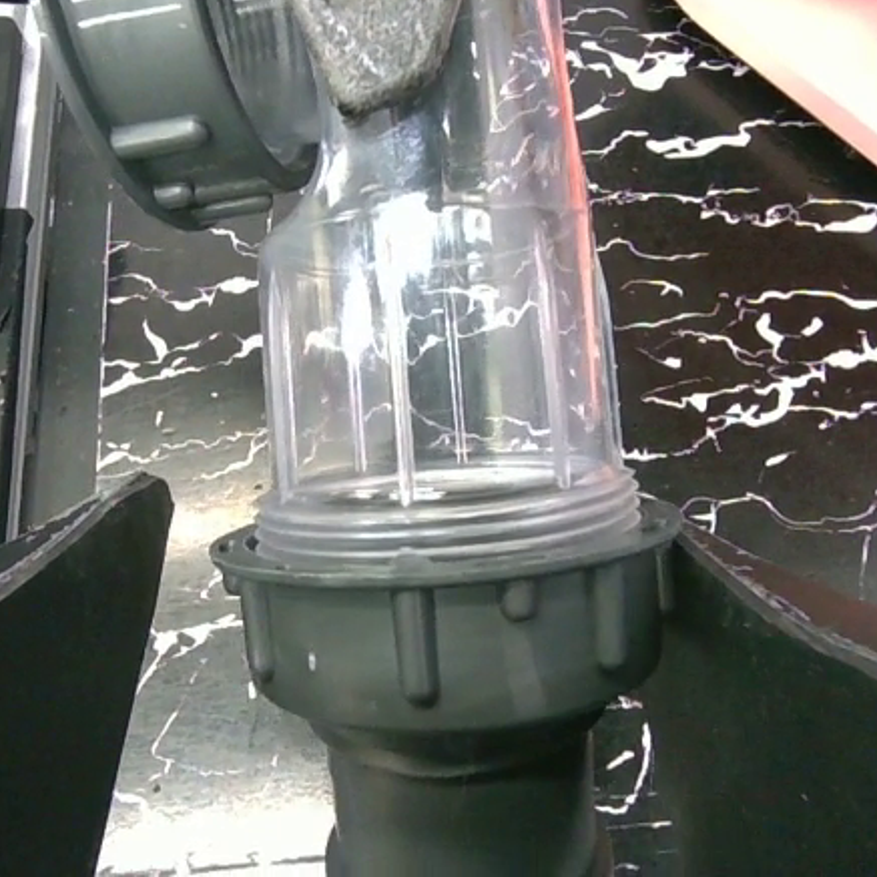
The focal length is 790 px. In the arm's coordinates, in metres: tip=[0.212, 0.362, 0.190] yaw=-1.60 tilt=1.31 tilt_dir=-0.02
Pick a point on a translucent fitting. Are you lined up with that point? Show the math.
Translucent fitting: pixel (442, 400)
Spot straight below the gripper: (375, 506)
Gap right in the picture ≈ 0.010 m
Gap up in the picture ≈ -0.003 m
Picture right, in the arm's axes = (cos(yaw), sin(yaw)) = (cos(-1.60), sin(-1.60)) = (-0.029, -1.000)
Picture up, in the arm's axes = (-sin(yaw), cos(yaw)) = (1.000, -0.029)
Move = gap right × picture right + gap up × picture up = 0.010 × (-0.029, -1.000) + (-0.003) × (1.000, -0.029) = (-0.003, -0.010) m
New position = tip + move = (0.212, 0.362) + (-0.003, -0.010) = (0.209, 0.352) m
Distance to move = √((-0.003)² + (-0.010)²) = 0.010 m
Lined up (within 0.02 m)? 0.010 < 0.02, so yes
